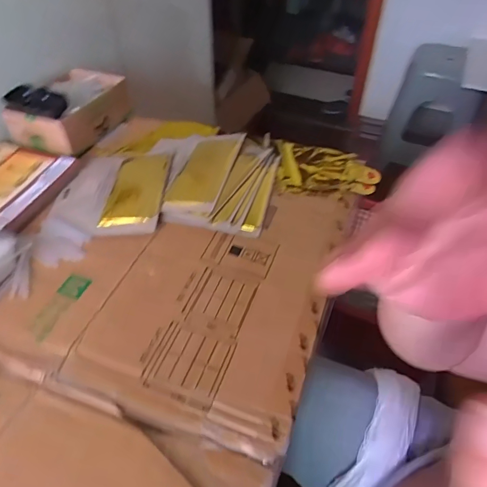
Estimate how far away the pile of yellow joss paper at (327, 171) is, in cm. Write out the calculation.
Edges: (278, 166), (381, 177)
Actual span ≈ 17.2 cm
Span in pixels = √((381 - 278)² + (177 - 166)²) = 104 px
Focal length ≈ 420 px
Distance = focal length × actual span / span in pixels = 420 × 17.2 / 104 = 69.5 cm
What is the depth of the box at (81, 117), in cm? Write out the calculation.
Edges: (13, 140), (125, 78)
Actual span ≈ 22.6 cm
Span in pixels = √((125 - 13)² + (140 - 78)²) = 128 px
Distance = focal length × actual span / span in pixels = 420 × 22.6 / 128 = 74.2 cm
